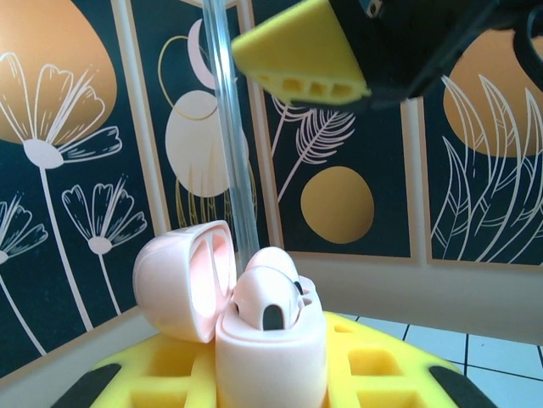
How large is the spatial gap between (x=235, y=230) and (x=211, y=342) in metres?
0.828

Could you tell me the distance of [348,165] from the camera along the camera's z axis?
2.413ft

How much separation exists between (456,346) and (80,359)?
63.2 centimetres

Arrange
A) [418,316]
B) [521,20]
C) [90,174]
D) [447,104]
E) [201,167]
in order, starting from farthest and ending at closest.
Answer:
1. [201,167]
2. [418,316]
3. [447,104]
4. [90,174]
5. [521,20]

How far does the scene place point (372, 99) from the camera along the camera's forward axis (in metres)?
0.162

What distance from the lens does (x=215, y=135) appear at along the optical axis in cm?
83.4

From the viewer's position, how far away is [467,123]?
59.8cm

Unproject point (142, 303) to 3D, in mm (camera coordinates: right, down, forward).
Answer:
(-25, 19, 66)

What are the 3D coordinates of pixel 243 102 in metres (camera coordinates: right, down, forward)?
(-0.067, -0.259, 0.841)

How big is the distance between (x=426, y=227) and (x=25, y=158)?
0.710 m

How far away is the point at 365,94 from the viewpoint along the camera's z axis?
0.158 meters

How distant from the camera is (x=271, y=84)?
157 millimetres

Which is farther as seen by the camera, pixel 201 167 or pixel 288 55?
pixel 201 167

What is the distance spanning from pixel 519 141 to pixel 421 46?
55.5cm

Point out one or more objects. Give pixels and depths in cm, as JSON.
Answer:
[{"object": "pale pink earbud", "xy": [268, 297], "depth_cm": 6.1}]

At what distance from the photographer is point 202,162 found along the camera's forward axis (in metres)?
0.795

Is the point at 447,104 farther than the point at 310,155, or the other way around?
the point at 310,155

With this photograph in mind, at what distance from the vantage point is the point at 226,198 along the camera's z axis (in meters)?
0.864
